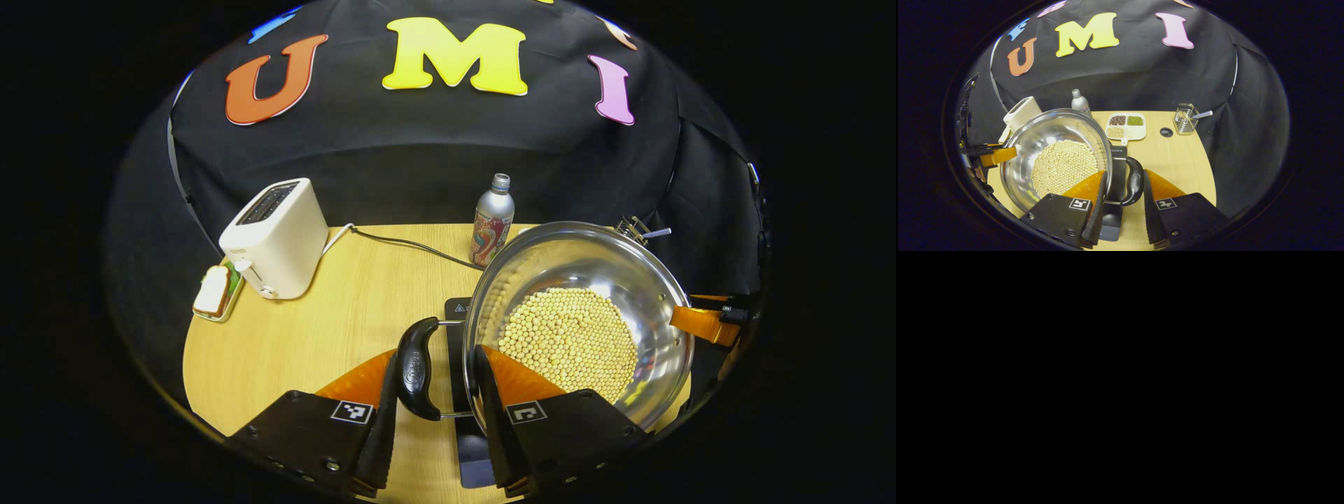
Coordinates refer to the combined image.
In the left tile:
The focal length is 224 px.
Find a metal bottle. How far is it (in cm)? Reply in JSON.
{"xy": [493, 221], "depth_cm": 32.9}
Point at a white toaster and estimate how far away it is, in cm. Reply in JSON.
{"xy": [276, 237], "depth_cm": 25.4}
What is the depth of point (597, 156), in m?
0.469
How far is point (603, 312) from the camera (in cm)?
21.4
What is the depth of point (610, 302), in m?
0.222
